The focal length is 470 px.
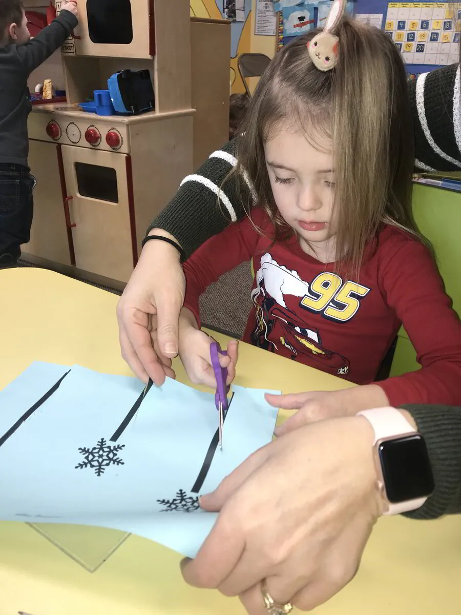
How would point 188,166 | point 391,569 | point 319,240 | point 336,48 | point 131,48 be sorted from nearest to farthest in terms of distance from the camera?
point 391,569 < point 336,48 < point 319,240 < point 131,48 < point 188,166

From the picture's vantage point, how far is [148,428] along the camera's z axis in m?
0.49

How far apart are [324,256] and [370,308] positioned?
0.35ft

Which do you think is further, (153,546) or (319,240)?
(319,240)

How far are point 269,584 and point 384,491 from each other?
0.33 ft

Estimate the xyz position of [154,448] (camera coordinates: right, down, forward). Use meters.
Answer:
(-0.08, 0.14, 0.47)

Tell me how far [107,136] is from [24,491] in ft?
4.85

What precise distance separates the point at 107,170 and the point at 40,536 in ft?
5.48

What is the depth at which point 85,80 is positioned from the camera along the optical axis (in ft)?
6.30

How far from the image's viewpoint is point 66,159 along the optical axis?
1833mm

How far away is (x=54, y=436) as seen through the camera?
0.47 m

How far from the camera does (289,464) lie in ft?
1.01

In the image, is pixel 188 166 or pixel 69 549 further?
pixel 188 166

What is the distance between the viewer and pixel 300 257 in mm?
749

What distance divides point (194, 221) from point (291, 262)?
0.17 meters

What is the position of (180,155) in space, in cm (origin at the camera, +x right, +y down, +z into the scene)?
(-20, -62, 190)

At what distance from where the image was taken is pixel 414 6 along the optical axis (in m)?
2.36

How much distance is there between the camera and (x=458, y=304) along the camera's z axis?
73 cm

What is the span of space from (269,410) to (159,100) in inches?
60.0

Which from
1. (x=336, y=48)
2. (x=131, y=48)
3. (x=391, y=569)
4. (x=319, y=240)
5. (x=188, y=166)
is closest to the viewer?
(x=391, y=569)

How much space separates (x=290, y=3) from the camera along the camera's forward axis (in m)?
2.87

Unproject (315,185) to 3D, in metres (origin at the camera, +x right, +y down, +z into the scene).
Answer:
(0.11, -0.15, 0.58)

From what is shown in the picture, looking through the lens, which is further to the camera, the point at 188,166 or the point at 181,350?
the point at 188,166
